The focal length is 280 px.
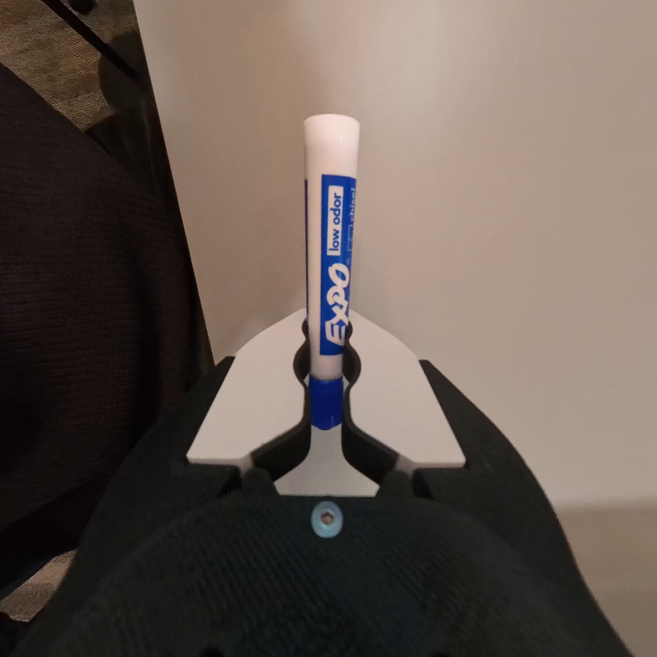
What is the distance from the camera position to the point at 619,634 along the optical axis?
0.21m

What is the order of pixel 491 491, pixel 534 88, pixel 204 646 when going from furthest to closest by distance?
pixel 534 88, pixel 491 491, pixel 204 646

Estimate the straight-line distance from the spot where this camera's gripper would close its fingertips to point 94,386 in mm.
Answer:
177

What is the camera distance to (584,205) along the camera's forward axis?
0.573ft

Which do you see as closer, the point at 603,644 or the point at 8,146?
the point at 603,644

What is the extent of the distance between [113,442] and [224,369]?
188 mm

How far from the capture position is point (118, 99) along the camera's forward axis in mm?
862

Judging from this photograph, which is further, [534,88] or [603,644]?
[534,88]

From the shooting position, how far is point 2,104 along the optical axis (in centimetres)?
17.2

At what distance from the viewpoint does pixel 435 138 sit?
0.18 meters

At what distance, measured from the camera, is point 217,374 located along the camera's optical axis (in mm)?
89

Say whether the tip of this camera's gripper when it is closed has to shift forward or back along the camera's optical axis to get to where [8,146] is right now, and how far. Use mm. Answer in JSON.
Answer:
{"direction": "forward", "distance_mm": 24}

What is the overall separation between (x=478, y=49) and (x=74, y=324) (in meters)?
0.31

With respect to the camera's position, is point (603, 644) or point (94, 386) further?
point (94, 386)

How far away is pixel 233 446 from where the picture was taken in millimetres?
67

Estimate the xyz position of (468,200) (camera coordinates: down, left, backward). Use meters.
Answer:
(-0.085, -0.092, -0.182)

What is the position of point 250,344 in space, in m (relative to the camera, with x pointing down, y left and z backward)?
(0.006, 0.029, -0.102)

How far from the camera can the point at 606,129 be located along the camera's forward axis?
168 mm

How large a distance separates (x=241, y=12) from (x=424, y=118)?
0.456 feet

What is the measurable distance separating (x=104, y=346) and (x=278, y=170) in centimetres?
17.5

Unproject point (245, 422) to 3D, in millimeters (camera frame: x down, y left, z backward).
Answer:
(25, 22, -73)

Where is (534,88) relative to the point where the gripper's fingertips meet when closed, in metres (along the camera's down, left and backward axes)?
(-0.140, -0.126, -0.023)

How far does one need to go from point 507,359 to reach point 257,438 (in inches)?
7.49

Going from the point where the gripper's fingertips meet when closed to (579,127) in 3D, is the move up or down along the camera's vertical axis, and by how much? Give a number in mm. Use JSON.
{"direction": "up", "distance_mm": 116}

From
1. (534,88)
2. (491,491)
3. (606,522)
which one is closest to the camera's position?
(491,491)

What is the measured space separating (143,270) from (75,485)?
0.542 feet

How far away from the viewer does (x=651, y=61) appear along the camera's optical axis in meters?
0.16
